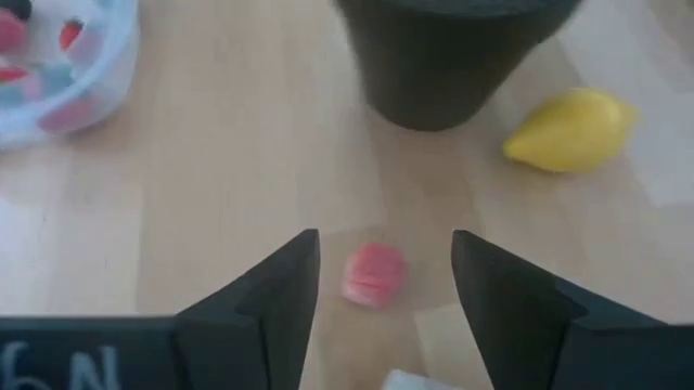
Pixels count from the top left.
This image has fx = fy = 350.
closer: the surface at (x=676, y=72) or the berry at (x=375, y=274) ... berry at (x=375, y=274)
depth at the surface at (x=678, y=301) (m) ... 0.17
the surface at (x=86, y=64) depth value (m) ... 0.20
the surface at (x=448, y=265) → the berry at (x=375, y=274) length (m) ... 0.04
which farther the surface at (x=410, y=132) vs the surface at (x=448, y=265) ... surface at (x=410, y=132)
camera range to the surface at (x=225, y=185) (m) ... 0.21
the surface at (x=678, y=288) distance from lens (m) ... 0.18
